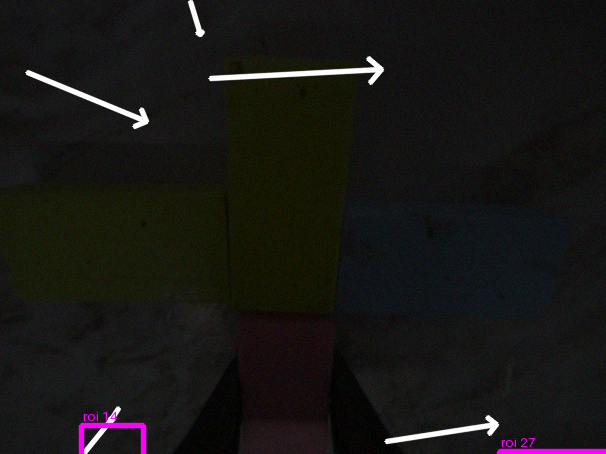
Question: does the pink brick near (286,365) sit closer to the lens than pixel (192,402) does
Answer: yes

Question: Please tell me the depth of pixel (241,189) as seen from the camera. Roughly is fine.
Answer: 6 cm

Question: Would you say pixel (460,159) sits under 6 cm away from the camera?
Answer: no

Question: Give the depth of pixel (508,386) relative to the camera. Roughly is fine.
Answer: 10 cm

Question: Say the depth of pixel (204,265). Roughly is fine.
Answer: 7 cm

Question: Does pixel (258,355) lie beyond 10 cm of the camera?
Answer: no

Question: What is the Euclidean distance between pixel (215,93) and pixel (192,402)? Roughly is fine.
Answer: 11 cm

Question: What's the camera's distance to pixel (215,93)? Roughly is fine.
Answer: 7 cm

